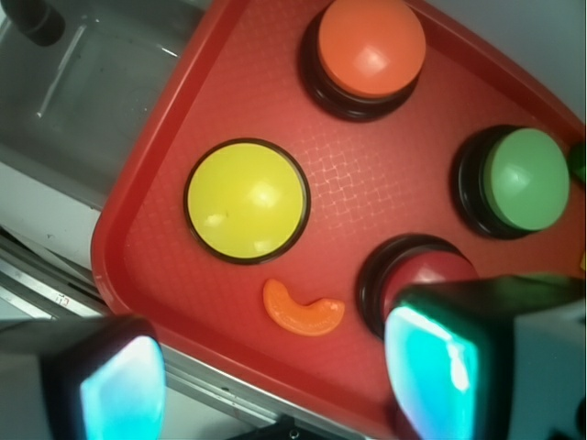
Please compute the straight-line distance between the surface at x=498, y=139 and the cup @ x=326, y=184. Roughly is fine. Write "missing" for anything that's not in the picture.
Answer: missing
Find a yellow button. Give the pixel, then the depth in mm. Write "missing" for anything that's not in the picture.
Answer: x=246, y=199, 177 millimetres
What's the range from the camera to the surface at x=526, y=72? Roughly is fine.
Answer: 209 millimetres.
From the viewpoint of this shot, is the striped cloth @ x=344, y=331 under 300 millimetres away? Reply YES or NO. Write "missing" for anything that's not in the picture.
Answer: missing
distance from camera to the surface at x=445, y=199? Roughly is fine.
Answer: 221 millimetres.
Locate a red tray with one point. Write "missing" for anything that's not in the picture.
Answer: x=147, y=228
